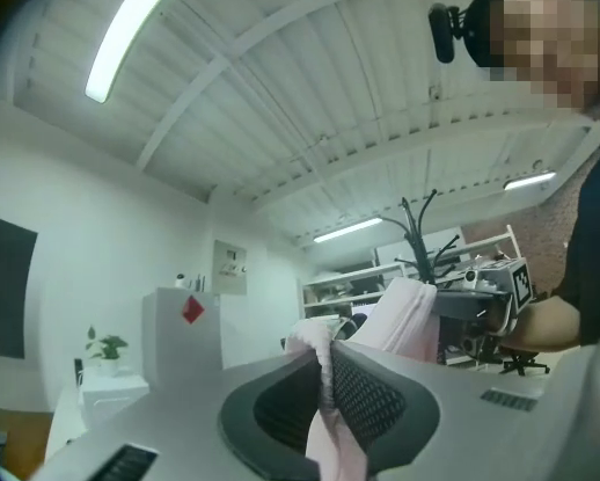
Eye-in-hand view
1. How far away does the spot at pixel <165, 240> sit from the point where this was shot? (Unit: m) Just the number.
1.54
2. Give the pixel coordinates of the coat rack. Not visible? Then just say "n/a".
<421, 254>
